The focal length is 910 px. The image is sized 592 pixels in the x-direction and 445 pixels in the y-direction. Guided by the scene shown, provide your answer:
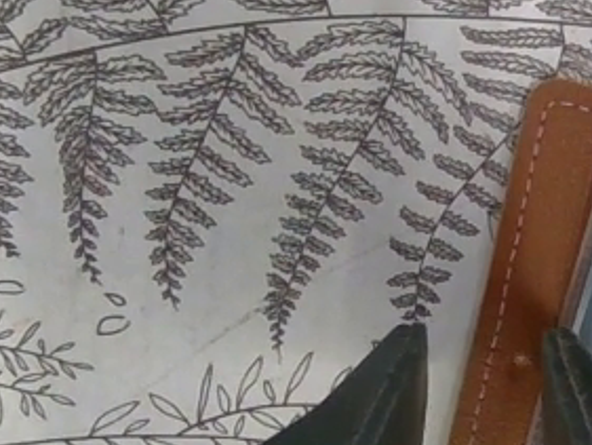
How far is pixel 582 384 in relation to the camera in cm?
11.0

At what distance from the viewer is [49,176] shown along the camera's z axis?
0.151 meters

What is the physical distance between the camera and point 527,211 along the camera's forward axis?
0.145 m

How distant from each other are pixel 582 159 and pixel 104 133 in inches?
2.96

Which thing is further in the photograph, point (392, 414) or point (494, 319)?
point (494, 319)

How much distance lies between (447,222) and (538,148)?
0.019 m

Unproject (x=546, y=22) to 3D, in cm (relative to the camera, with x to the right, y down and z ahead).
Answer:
(4.0, -3.2, 14.0)

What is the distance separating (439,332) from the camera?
5.93 inches

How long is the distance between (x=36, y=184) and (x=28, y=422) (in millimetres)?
39

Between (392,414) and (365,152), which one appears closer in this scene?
(392,414)

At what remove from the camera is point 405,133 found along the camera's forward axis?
14.5cm

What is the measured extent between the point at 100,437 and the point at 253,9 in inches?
2.91

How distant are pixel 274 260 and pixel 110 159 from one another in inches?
1.16

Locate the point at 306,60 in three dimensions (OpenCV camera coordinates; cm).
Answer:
(0.2, -2.5, 14.5)

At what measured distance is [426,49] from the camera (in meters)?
0.143

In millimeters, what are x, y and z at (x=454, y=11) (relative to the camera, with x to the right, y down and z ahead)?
(25, -33, 141)

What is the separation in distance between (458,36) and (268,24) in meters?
0.029

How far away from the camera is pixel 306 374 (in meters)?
0.154

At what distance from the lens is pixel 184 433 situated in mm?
157

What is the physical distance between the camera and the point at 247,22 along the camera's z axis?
14.5 cm
